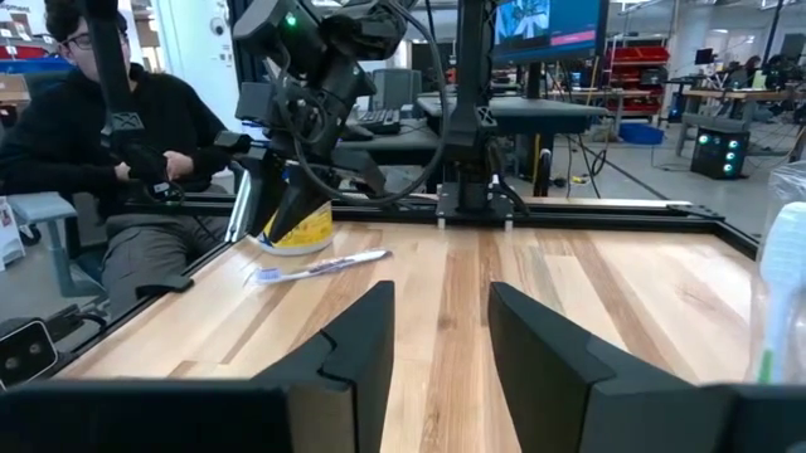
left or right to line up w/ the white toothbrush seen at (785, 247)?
right

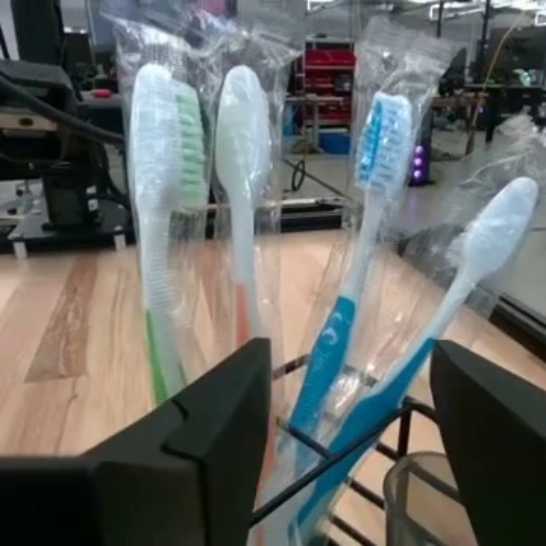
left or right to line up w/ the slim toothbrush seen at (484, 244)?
right

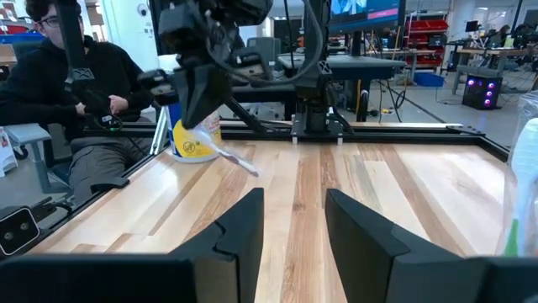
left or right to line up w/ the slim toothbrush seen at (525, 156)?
right

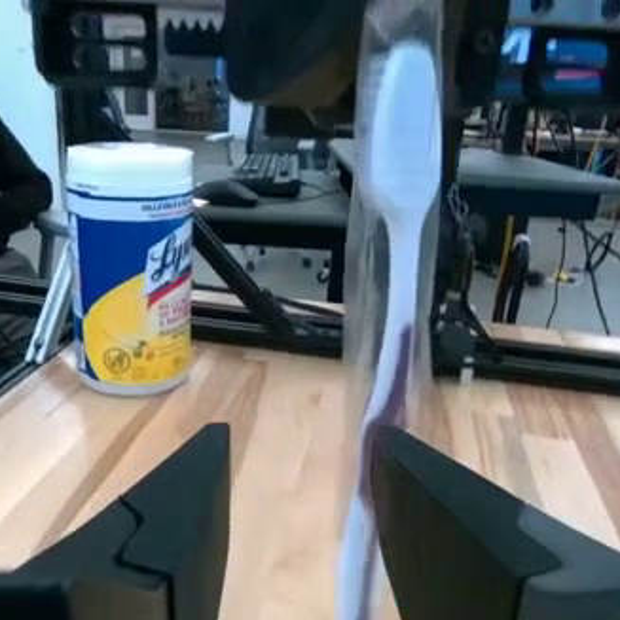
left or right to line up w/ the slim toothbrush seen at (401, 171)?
right

